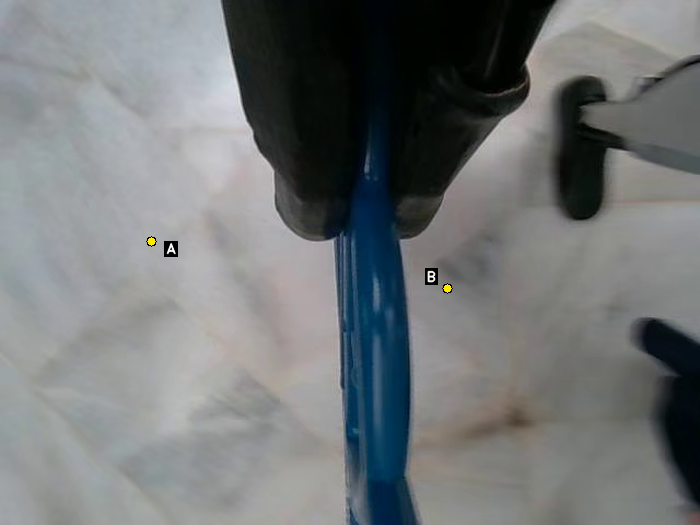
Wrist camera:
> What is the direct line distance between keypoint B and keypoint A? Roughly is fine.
41 centimetres
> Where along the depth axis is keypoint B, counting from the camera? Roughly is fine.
The depth is 60 centimetres.
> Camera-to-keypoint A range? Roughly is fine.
Approximately 60 centimetres.
